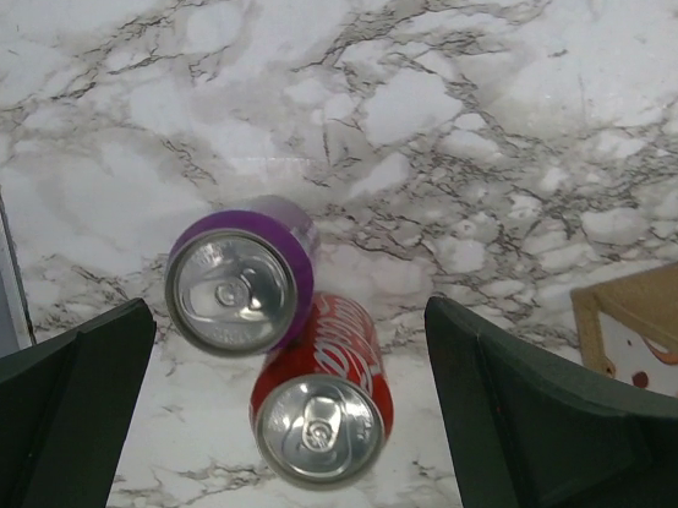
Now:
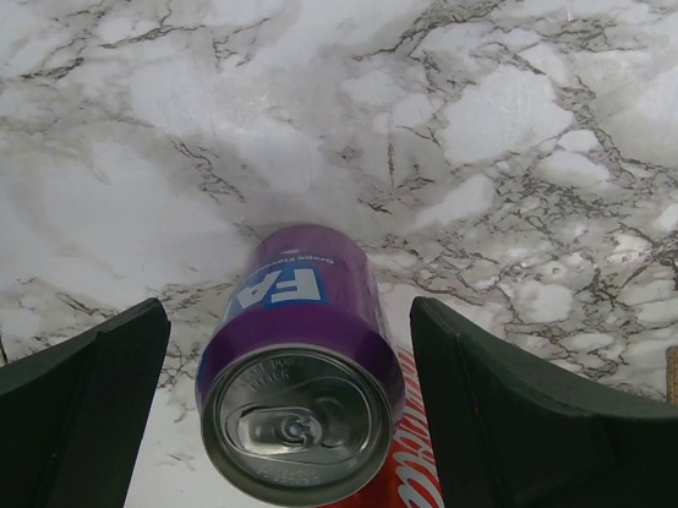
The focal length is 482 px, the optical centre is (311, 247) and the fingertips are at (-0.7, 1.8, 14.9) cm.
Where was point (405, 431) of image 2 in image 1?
[326, 328]
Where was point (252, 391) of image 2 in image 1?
[199, 267]
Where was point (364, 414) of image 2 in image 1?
[277, 285]
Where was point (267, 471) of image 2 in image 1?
[212, 333]
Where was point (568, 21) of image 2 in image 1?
[448, 34]
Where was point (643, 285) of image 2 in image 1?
[540, 237]
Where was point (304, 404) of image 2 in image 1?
[234, 274]
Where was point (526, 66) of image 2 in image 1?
[421, 68]
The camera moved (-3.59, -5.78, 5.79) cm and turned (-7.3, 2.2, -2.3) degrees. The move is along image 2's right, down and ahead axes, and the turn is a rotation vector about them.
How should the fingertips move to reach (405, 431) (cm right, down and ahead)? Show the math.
Same point in image 1: (326, 328)
Lens distortion: small
With the camera's turn undone = (326, 328) rotated by (7.3, -2.2, 2.3) degrees = (305, 266)
Parallax in y = 266 - 431 = -165 px
Pixels from centre = 266 - 247 = 19 px
Depth = (focal length * move down - pixels from centre * move ahead) / parallax = (482 * (-5.78) - 19 * 5.79) / (-165) = (-2785.96 - 110.01) / (-165) = -2895.97 / (-165) = 17.6 cm
Right of the camera = (x - centre x) * depth / focal length = (405 - 311) * 17.6 / 482 = 3.4 cm
Down from the camera = (y - centre y) * depth / focal length = (431 - 247) * 17.6 / 482 = 6.7 cm
Offset = (right, down, depth) - fingertips = (3.4, 6.7, 17.6) - (-0.7, 1.8, 14.9) = (4.1, 4.9, 2.7) cm
Between the fingers? no
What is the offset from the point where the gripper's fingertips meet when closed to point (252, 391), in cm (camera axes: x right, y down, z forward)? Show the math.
Same point in image 1: (199, 267)
Lens distortion: small
With the camera's turn undone = (199, 267) rotated by (7.3, -2.2, 2.3) degrees = (179, 200)
Parallax in y = 200 - 391 = -191 px
Pixels from centre = 200 - 247 = -47 px
Depth = (focal length * move down - pixels from centre * move ahead) / parallax = (482 * (-5.78) - (-47) * 5.79) / (-191) = (-2785.96 - (-272.13)) / (-191) = -2513.83 / (-191) = 13.2 cm
Right of the camera = (x - centre x) * depth / focal length = (252 - 311) * 13.2 / 482 = -1.6 cm
Down from the camera = (y - centre y) * depth / focal length = (391 - 247) * 13.2 / 482 = 3.9 cm
Offset = (right, down, depth) - fingertips = (-1.6, 3.9, 13.2) - (-0.7, 1.8, 14.9) = (-0.9, 2.1, -1.7) cm
Between the fingers? maybe
